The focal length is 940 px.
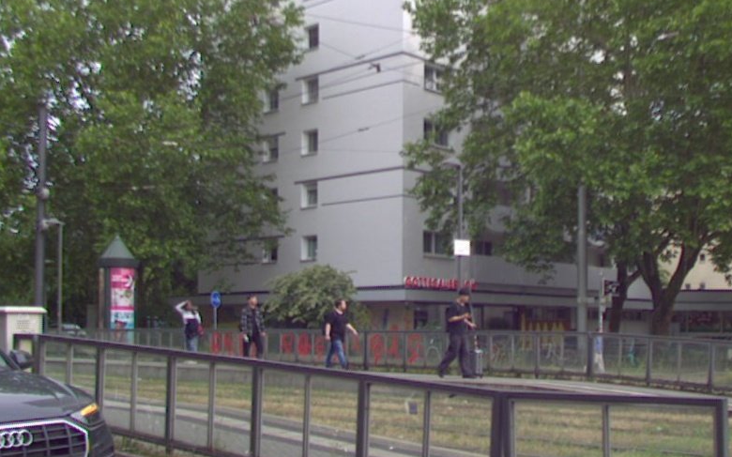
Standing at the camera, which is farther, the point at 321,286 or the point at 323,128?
the point at 323,128

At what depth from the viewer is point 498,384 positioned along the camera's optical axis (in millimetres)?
19066

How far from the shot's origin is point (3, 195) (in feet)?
151

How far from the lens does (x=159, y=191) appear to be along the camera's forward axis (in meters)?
42.9

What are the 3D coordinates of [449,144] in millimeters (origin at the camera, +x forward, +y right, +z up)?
(49288, 4407, 4218)

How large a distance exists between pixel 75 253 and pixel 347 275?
51.5ft

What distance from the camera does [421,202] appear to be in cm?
4019

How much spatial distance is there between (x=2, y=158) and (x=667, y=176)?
97.3ft

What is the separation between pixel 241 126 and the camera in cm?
4557

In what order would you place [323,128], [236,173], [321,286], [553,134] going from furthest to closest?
[323,128], [236,173], [321,286], [553,134]

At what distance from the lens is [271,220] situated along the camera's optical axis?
161 ft

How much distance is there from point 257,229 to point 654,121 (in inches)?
1043

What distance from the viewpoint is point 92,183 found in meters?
44.7

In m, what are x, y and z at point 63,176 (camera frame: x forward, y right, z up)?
(48.91, -15.42, 2.50)

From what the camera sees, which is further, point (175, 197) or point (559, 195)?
point (175, 197)

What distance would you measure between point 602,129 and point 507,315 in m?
18.4

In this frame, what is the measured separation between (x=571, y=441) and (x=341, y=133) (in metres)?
38.0

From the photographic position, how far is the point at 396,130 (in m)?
46.4

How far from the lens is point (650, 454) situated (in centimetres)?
1065

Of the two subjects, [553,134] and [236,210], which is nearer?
[553,134]

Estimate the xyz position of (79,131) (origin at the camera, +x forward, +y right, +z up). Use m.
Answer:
(45.51, -13.53, 4.39)

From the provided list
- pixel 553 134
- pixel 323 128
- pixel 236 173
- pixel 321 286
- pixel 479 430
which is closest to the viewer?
pixel 479 430

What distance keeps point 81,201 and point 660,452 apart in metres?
40.1
